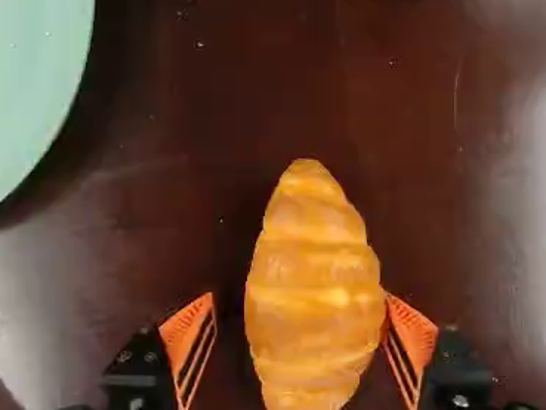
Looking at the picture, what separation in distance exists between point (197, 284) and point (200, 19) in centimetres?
13.4

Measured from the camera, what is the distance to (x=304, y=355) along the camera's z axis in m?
0.143

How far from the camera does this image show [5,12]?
0.605 ft

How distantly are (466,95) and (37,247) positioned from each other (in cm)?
23.8

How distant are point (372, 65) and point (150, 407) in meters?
0.179

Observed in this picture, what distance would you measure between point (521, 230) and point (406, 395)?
110 millimetres

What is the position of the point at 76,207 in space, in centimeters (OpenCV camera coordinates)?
(-10.3, 0.3, 19.4)

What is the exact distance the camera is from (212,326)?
7.34 inches

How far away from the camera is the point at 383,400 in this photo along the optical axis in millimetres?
183

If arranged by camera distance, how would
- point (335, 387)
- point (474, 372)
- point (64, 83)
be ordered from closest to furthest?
point (474, 372) → point (335, 387) → point (64, 83)

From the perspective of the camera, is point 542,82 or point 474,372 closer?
point 474,372

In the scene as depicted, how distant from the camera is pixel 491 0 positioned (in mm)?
181

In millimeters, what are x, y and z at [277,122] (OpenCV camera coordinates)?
(3, -41, 187)

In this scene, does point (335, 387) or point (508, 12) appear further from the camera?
point (508, 12)

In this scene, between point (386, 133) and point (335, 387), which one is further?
point (386, 133)

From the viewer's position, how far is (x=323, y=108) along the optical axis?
0.186 m

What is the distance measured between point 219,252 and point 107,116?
8.9 cm

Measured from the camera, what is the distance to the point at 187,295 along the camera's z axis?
19.0cm

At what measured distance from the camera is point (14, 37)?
0.604ft

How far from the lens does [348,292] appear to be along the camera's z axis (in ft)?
0.474

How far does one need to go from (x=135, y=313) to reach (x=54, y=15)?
14.8 centimetres

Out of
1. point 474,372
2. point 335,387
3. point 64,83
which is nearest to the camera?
point 474,372

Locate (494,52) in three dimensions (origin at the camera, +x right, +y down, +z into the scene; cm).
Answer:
(11.2, -7.6, 18.0)
